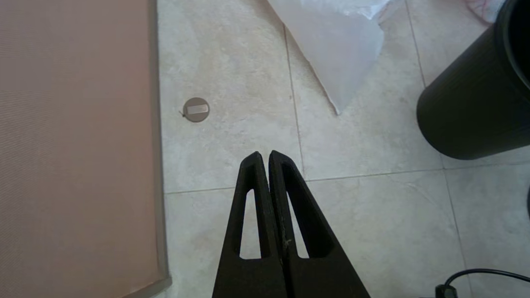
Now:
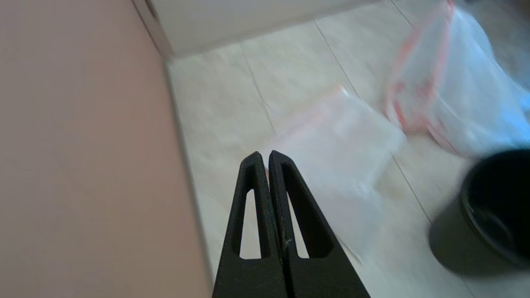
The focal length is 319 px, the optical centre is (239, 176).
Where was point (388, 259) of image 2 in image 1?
[368, 116]
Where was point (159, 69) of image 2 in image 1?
out of view
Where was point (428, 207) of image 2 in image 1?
[427, 71]
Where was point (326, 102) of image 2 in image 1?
out of view
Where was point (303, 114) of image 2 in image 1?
out of view
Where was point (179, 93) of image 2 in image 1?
out of view
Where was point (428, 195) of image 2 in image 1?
[432, 61]
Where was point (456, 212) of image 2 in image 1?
[488, 36]
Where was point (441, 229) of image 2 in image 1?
[447, 77]
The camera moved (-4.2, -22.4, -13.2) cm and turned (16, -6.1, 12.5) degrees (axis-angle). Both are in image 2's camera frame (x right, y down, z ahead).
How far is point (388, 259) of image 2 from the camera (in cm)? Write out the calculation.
Match in image 1: (368, 116)
Lens distortion: small
With the camera's turn undone = (368, 116) rotated by (-16, 6.1, -12.5) degrees = (398, 174)
Shift in y = 174 − 259 = -85 px
Pixels from centre = 174 − 176 = -2 px
Depth = (focal length × move down − pixels from centre × move ahead) ÷ shift = (319 × (-22.4) − (-2) × (-13.2)) ÷ (-85) = (-7145.6 − 26.4) ÷ (-85) = -7172 ÷ (-85) = 84.4 cm
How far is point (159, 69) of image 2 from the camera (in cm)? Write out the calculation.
Match in image 1: out of view, so can't triangulate
Depth by eye ≈ 107.7 cm
